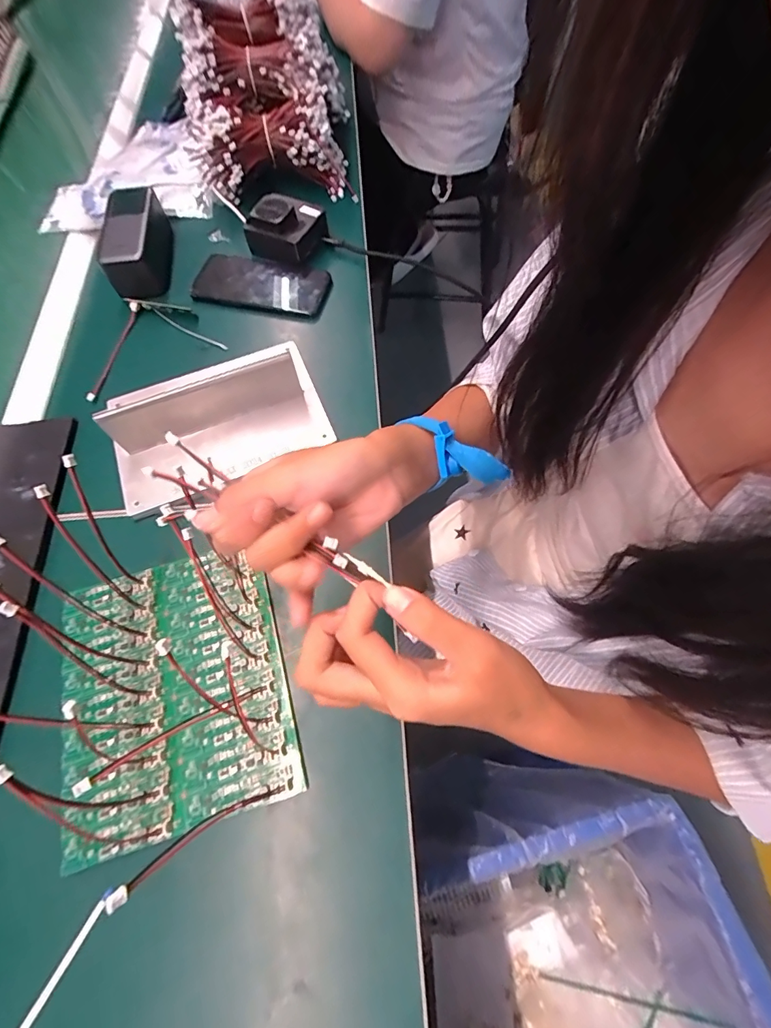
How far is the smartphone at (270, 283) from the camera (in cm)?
50.0
